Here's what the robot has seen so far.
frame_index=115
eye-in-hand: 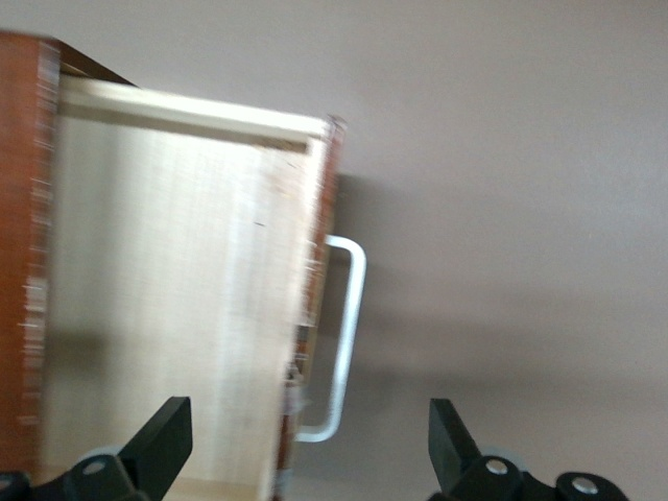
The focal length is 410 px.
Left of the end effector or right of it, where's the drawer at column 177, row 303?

Left, judging by the image.

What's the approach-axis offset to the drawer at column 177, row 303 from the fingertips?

That'd be 17.6 cm.

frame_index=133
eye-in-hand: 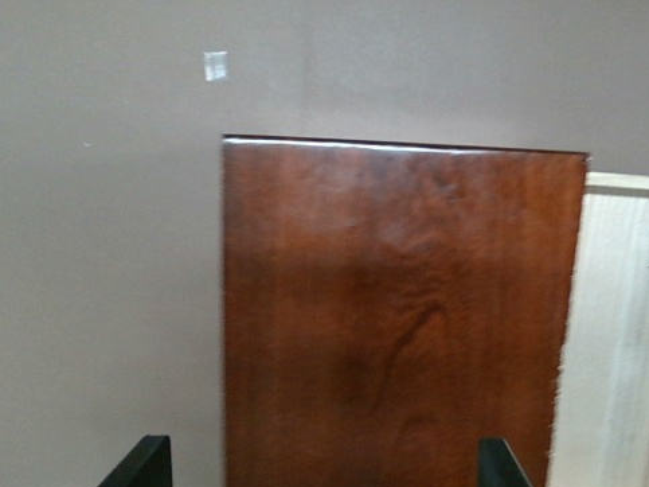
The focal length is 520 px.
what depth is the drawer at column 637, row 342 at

48.8 cm.

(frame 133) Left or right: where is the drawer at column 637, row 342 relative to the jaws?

Going by the photo, right.

